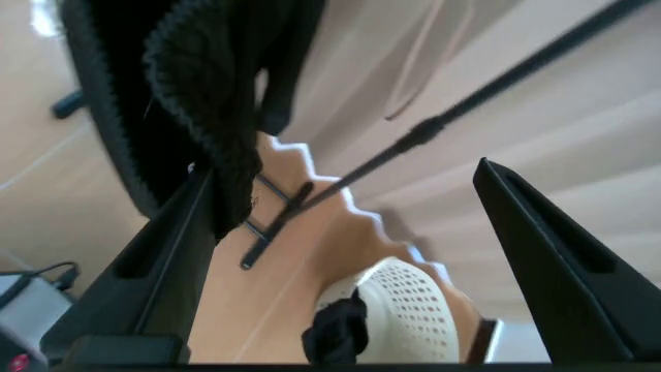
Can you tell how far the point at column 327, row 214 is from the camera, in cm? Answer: Approximately 126.7 cm.
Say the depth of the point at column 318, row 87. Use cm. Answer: 93.5 cm.
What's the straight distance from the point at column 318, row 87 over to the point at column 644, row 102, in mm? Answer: They're about 692 mm apart.
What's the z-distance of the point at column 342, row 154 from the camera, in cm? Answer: It's roughly 108.4 cm from the lens.
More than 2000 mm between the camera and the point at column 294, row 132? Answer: no
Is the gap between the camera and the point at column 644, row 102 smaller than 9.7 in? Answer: no
